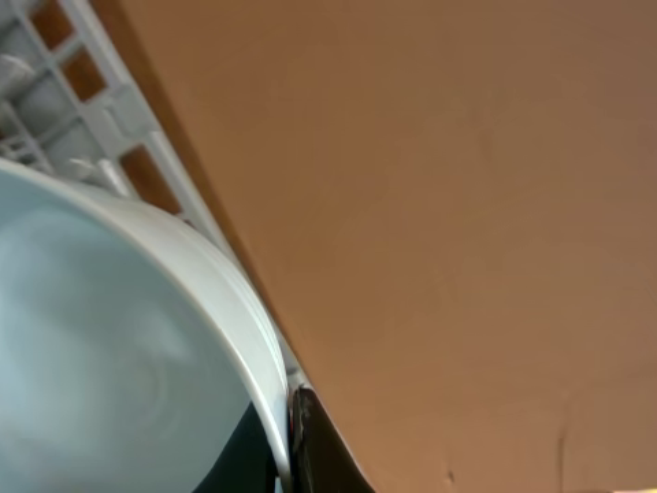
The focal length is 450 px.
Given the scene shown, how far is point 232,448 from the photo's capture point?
0.213 ft

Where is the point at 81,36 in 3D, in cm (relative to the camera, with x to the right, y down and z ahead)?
(-14.0, -11.9, 23.6)

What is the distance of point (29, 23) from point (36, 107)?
0.146ft

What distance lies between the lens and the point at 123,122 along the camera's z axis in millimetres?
251

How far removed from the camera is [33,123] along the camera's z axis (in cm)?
24.4

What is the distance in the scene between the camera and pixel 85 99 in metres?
0.25

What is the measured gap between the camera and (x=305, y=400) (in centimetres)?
8.3

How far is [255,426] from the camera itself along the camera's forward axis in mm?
72

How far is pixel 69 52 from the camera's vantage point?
238 millimetres

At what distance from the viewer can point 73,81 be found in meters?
0.24

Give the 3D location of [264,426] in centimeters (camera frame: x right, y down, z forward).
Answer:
(-1.1, 2.9, 7.2)

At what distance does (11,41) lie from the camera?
22.9cm

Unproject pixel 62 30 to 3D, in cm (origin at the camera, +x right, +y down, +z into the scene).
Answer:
(-15.1, -12.3, 23.6)
